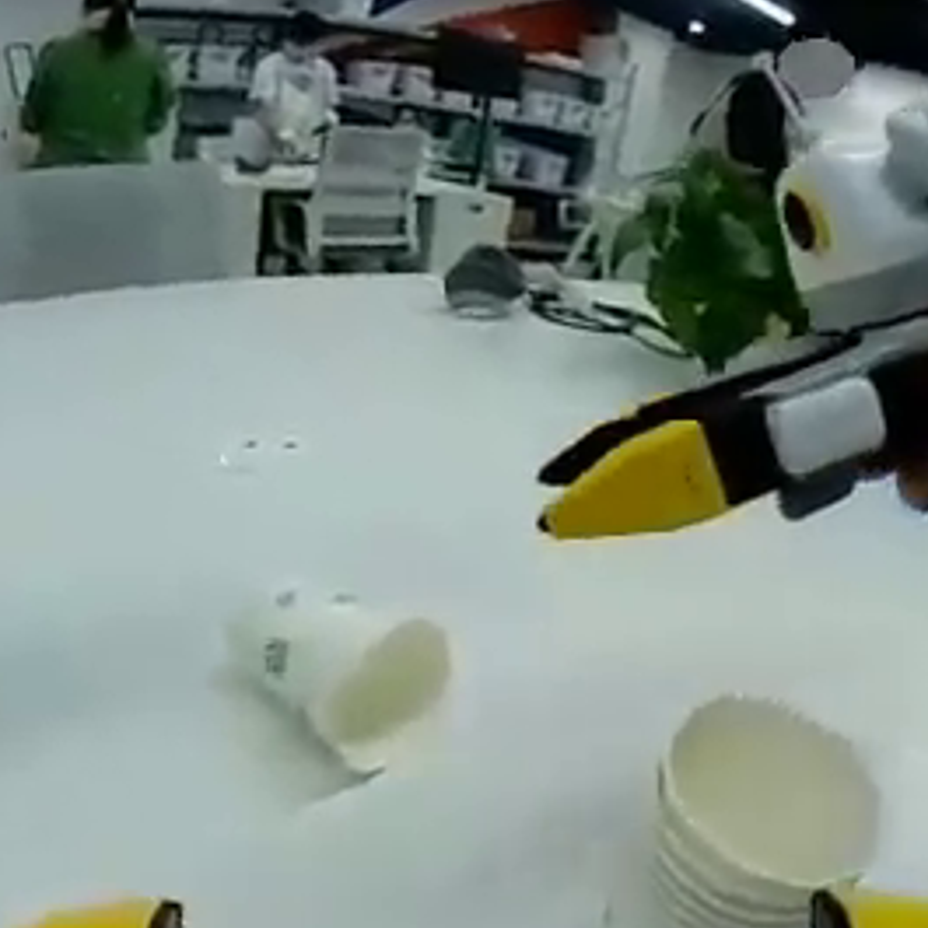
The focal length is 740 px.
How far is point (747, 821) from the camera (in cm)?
19.7
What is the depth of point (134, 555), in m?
0.428
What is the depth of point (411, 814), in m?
0.309
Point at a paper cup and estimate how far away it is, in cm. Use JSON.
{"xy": [351, 667], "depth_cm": 29.5}
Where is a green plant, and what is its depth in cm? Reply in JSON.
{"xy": [719, 281], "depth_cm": 76.4}
